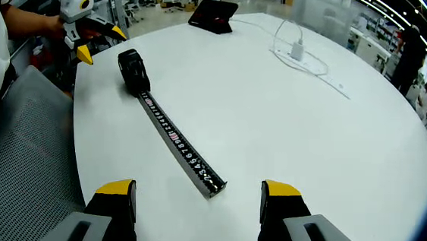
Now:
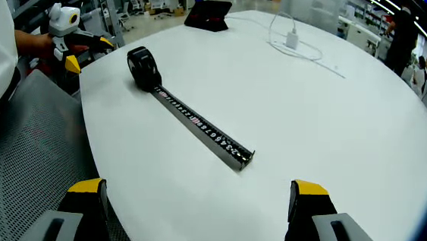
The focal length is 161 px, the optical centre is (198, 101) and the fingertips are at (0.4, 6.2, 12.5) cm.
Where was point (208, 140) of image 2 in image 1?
[183, 161]
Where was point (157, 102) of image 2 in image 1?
[142, 109]
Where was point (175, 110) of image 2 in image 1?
[157, 122]
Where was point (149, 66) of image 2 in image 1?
[136, 72]
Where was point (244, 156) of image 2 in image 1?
[216, 184]
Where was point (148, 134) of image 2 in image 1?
[127, 144]
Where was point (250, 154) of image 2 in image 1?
[222, 183]
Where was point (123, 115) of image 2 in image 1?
[108, 120]
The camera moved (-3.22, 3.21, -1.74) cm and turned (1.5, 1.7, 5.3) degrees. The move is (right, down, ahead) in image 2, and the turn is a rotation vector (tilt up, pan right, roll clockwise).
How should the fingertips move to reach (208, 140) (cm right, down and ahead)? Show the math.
Match in image 1: (183, 161)
Lens distortion: too large to triangulate
Estimated depth ~ 21.7 cm
Right of the camera = (x - centre x) * depth / focal length = (208 - 198) * 21.7 / 161 = 1.3 cm
Down from the camera = (y - centre y) * depth / focal length = (140 - 101) * 21.7 / 161 = 5.3 cm
From the fingertips = (right, down, depth) - fingertips = (1.3, 5.3, 21.7) - (0.4, 6.2, 12.5) = (0.9, -0.9, 9.2) cm
Between the fingers? no
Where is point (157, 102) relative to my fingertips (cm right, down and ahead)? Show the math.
Match in image 1: (142, 109)
Lens distortion: too large to triangulate
Estimated depth ~ 29.8 cm
Right of the camera ~ -7.9 cm
Down from the camera ~ 0.1 cm
From the fingertips = (right, down, depth) - fingertips = (-7.9, 0.1, 29.8) - (0.4, 6.2, 12.5) = (-8.3, -6.1, 17.3) cm
Between the fingers? no
